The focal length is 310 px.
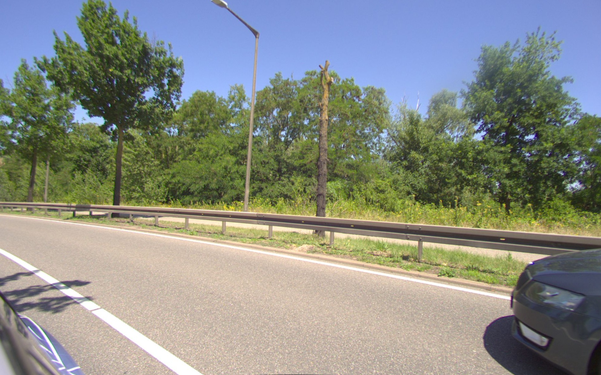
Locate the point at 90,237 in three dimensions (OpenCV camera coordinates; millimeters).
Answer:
(-6323, 1541, 9629)

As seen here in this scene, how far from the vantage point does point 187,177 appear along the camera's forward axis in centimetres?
2499

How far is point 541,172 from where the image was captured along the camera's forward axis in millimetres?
15682

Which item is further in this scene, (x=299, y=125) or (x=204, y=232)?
(x=299, y=125)

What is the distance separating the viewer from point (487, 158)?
15.4 meters

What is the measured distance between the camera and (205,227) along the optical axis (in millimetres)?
11345

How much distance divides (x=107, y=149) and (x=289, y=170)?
32.0 meters

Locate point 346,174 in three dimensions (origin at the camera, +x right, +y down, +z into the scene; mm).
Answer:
(4409, -1046, 27186)

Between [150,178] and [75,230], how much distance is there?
23185 millimetres

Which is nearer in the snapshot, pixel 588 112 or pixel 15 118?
pixel 588 112

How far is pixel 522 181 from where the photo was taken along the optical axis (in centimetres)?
1555

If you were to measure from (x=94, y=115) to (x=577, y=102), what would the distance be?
25.3 metres

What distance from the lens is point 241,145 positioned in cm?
3070

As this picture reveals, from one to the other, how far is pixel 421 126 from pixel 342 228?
1986cm

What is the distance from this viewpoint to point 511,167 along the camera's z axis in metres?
15.8

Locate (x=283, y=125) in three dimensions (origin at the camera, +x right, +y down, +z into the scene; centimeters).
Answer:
(-107, -499, 2644)

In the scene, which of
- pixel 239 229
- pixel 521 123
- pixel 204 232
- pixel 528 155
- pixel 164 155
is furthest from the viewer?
pixel 164 155

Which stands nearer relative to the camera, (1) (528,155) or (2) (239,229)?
(2) (239,229)

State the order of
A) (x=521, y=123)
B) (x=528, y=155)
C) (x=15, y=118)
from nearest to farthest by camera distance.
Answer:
(x=528, y=155), (x=521, y=123), (x=15, y=118)

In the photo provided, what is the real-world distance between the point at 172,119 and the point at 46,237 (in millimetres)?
8561

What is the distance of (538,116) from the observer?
15.7 m

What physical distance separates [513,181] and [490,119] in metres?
3.28

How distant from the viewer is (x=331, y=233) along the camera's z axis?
7.11m
